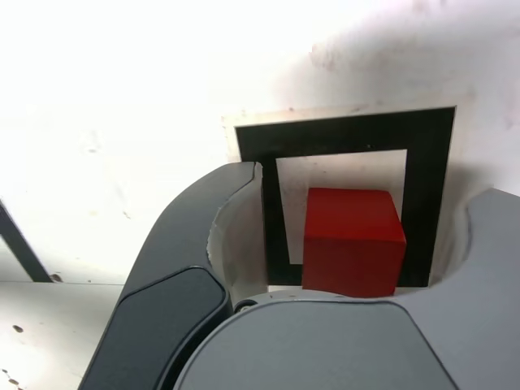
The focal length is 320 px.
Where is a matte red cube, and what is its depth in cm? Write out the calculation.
Pixel: (354, 243)
Edge pixels: (304, 241), (405, 245)
Span in pixels = √((405 - 304)² + (245 - 241)²) = 101 px
Real span ≈ 4.0 cm
Depth = focal length × real span / span in pixels = 320 × 4.0 / 101 = 12.7 cm
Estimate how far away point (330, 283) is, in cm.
13.9
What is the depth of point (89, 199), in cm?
19.5
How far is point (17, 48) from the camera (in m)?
0.153
